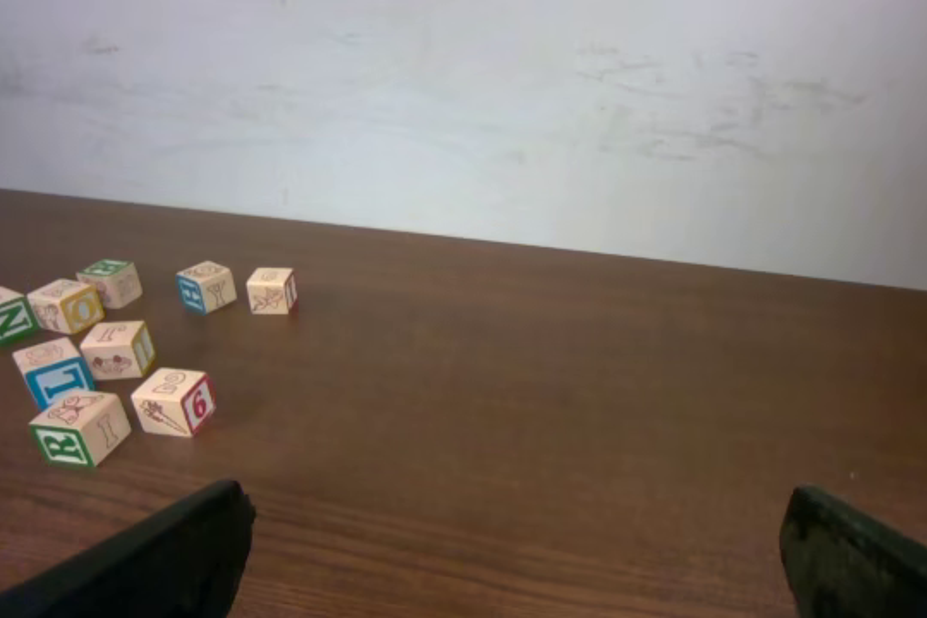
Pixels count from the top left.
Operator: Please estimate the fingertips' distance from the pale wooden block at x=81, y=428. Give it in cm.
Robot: The gap is 31.4 cm.
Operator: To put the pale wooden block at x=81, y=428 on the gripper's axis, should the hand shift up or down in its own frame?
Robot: Move down.
